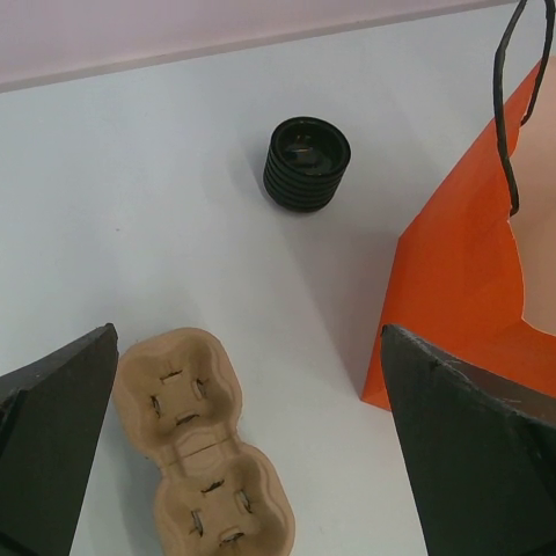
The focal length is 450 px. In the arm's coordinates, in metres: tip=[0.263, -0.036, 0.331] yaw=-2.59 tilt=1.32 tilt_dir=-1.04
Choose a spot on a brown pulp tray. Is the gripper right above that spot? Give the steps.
Brown pulp tray: pixel (220, 498)
Where the gripper would land: (226, 431)
Gap right in the picture ≈ -0.003 m
Gap up in the picture ≈ -0.053 m
Picture right, in the arm's axes = (cos(yaw), sin(yaw)) = (cos(-2.59), sin(-2.59)) = (-0.852, -0.524)
Picture up, in the arm's axes = (-sin(yaw), cos(yaw)) = (0.524, -0.852)
Move = gap right × picture right + gap up × picture up = -0.003 × (-0.852, -0.524) + (-0.053) × (0.524, -0.852) = (-0.025, 0.047) m
Target = tip + move = (0.263, -0.036) + (-0.025, 0.047) = (0.238, 0.011) m
Distance to move = √((-0.025)² + 0.047²) = 0.053 m
Lined up (within 0.02 m)? 0.053 ≥ 0.02, so no
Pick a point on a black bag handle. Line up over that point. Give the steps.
Black bag handle: pixel (500, 126)
Where the gripper would land: (226, 431)
Gap right in the picture ≈ 0.147 m
Gap up in the picture ≈ 0.138 m
Picture right, in the arm's axes = (cos(yaw), sin(yaw)) = (cos(-2.59), sin(-2.59)) = (-0.852, -0.524)
Picture up, in the arm's axes = (-sin(yaw), cos(yaw)) = (0.524, -0.852)
Move = gap right × picture right + gap up × picture up = 0.147 × (-0.852, -0.524) + 0.138 × (0.524, -0.852) = (-0.053, -0.195) m
Target = tip + move = (0.263, -0.036) + (-0.053, -0.195) = (0.210, -0.231) m
Distance to move = √((-0.053)² + (-0.195)²) = 0.202 m
Lined up to begin with (within 0.02 m)? 0.202 ≥ 0.02, so no
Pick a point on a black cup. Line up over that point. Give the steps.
Black cup: pixel (308, 159)
Where the gripper would land: (226, 431)
Gap right in the picture ≈ 0.089 m
Gap up in the picture ≈ 0.297 m
Picture right, in the arm's axes = (cos(yaw), sin(yaw)) = (cos(-2.59), sin(-2.59)) = (-0.852, -0.524)
Picture up, in the arm's axes = (-sin(yaw), cos(yaw)) = (0.524, -0.852)
Move = gap right × picture right + gap up × picture up = 0.089 × (-0.852, -0.524) + 0.297 × (0.524, -0.852) = (0.080, -0.300) m
Target = tip + move = (0.263, -0.036) + (0.080, -0.300) = (0.343, -0.336) m
Distance to move = √(0.080² + (-0.300)²) = 0.310 m
Lined up to begin with (within 0.02 m)? 0.310 ≥ 0.02, so no
